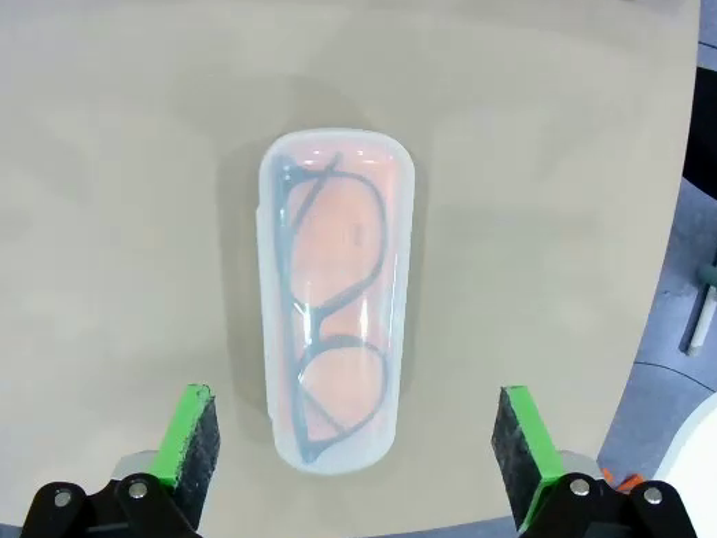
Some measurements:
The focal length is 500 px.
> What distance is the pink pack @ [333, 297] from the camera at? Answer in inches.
9.0
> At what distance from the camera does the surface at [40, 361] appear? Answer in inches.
8.6
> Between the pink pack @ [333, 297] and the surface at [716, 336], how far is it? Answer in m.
1.758
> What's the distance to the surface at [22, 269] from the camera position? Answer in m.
0.200
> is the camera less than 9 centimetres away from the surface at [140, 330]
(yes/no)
No.
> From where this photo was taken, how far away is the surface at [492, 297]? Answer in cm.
24.3
